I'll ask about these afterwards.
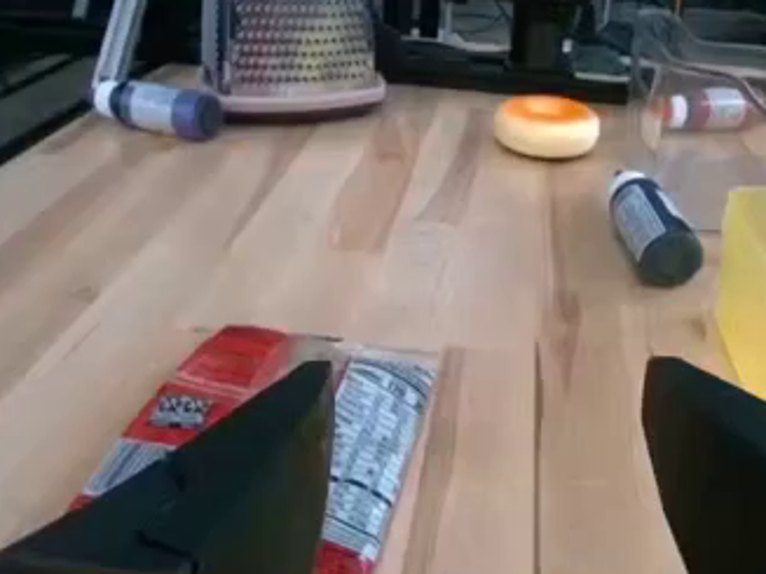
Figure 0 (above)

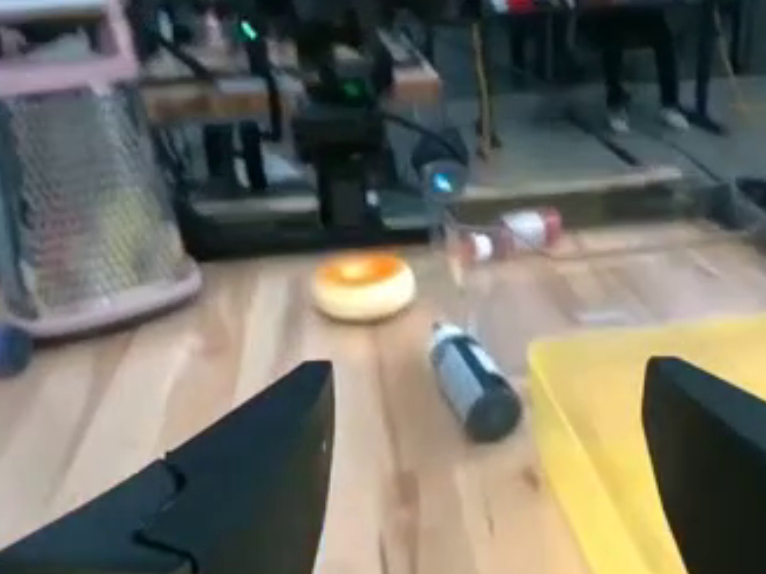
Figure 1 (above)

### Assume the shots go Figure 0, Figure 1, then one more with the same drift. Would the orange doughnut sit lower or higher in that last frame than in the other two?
Lower.

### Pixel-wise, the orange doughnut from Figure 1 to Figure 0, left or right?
Right.

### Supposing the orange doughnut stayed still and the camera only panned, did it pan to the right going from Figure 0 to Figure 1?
Yes.

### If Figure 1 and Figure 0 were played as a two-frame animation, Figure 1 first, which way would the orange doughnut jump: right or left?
Right.

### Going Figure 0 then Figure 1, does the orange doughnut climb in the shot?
No.

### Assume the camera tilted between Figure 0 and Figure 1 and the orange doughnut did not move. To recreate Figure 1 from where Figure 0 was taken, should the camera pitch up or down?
Up.

